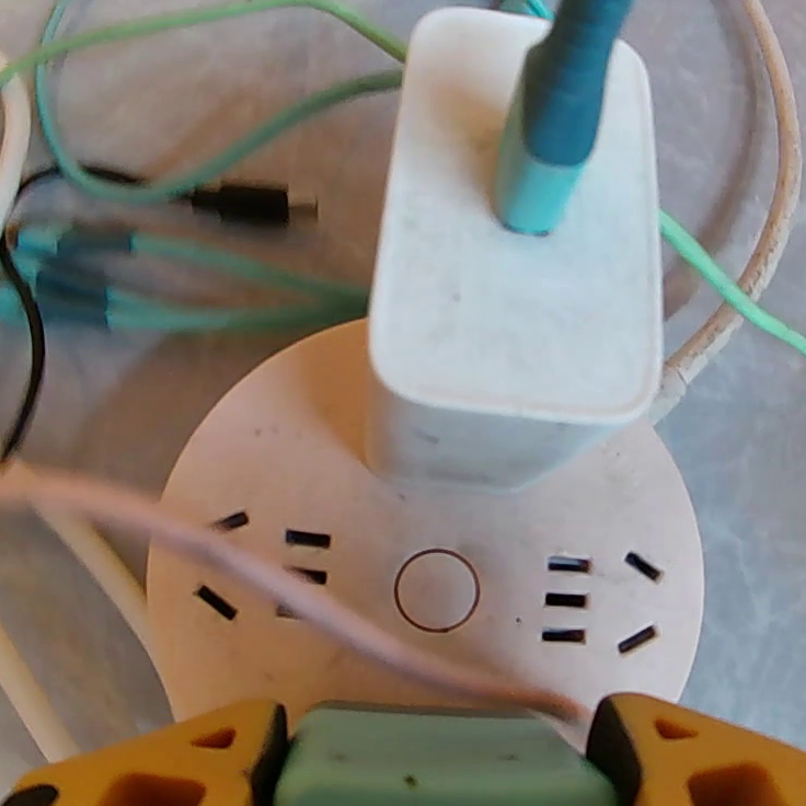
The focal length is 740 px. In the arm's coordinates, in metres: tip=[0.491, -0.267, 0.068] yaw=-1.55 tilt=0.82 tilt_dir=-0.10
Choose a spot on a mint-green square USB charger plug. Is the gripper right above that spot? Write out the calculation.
Mint-green square USB charger plug: pixel (441, 794)
Going straight down, the gripper lands at: (375, 688)
Gap right in the image ≈ 0.004 m
Gap up in the image ≈ -0.008 m
Image right, in the arm's axes = (cos(yaw), sin(yaw)) = (cos(-1.55), sin(-1.55)) = (0.021, -1.000)
Image up, in the arm's axes = (-sin(yaw), cos(yaw)) = (1.000, 0.021)
Move = gap right × image right + gap up × image up = 0.004 × (0.021, -1.000) + (-0.008) × (1.000, 0.021) = (-0.008, -0.004) m
Target = tip + move = (0.491, -0.267) + (-0.008, -0.004) = (0.483, -0.271) m
Distance to move = √((-0.008)² + (-0.004)²) = 0.009 m
Lined up (within 0.02 m)? 0.009 < 0.02, so yes
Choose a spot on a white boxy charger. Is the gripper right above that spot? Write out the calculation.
White boxy charger: pixel (513, 297)
Going straight down, the gripper lands at: (375, 688)
Gap right in the image ≈ 0.011 m
Gap up in the image ≈ 0.044 m
Image right, in the arm's axes = (cos(yaw), sin(yaw)) = (cos(-1.55), sin(-1.55)) = (0.021, -1.000)
Image up, in the arm's axes = (-sin(yaw), cos(yaw)) = (1.000, 0.021)
Move = gap right × image right + gap up × image up = 0.011 × (0.021, -1.000) + 0.044 × (1.000, 0.021) = (0.044, -0.010) m
Target = tip + move = (0.491, -0.267) + (0.044, -0.010) = (0.535, -0.277) m
Distance to move = √(0.044² + (-0.010)²) = 0.045 m
Lined up (within 0.02 m)? 0.045 ≥ 0.02, so no
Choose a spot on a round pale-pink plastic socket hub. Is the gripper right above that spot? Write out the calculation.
Round pale-pink plastic socket hub: pixel (266, 472)
Going straight down, the gripper lands at: (375, 688)
Gap right in the image ≈ -0.016 m
Gap up in the image ≈ 0.035 m
Image right, in the arm's axes = (cos(yaw), sin(yaw)) = (cos(-1.55), sin(-1.55)) = (0.021, -1.000)
Image up, in the arm's axes = (-sin(yaw), cos(yaw)) = (1.000, 0.021)
Move = gap right × image right + gap up × image up = -0.016 × (0.021, -1.000) + 0.035 × (1.000, 0.021) = (0.035, 0.017) m
Target = tip + move = (0.491, -0.267) + (0.035, 0.017) = (0.526, -0.250) m
Distance to move = √(0.035² + 0.017²) = 0.039 m
Lined up (within 0.02 m)? 0.039 ≥ 0.02, so no
